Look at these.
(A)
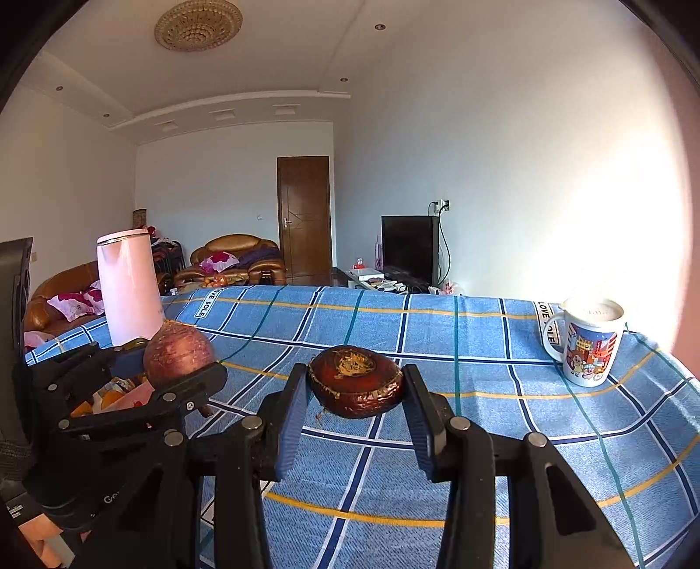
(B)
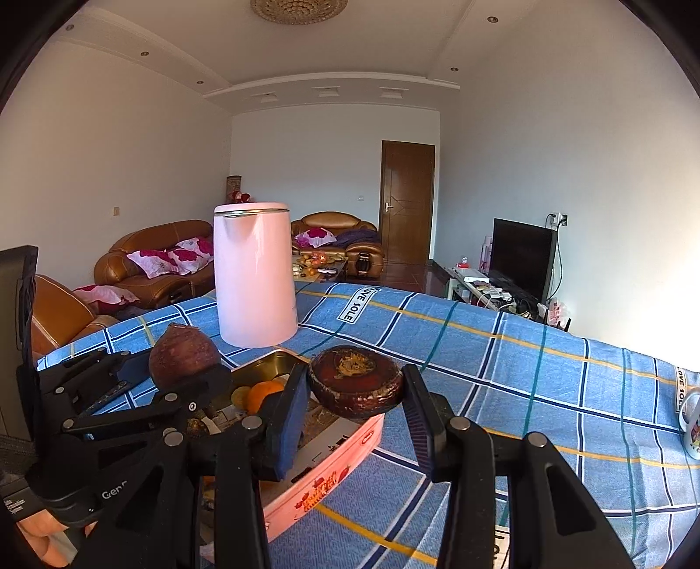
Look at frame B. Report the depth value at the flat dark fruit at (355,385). 0.10 m
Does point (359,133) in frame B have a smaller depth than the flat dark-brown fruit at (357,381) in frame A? nope
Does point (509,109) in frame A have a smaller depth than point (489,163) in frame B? yep
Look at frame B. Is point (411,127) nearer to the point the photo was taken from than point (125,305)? nope
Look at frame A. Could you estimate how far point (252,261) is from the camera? 3.41 m
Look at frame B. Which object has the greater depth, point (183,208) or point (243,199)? point (243,199)
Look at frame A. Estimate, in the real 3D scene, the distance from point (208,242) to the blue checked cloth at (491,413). 4.45 m
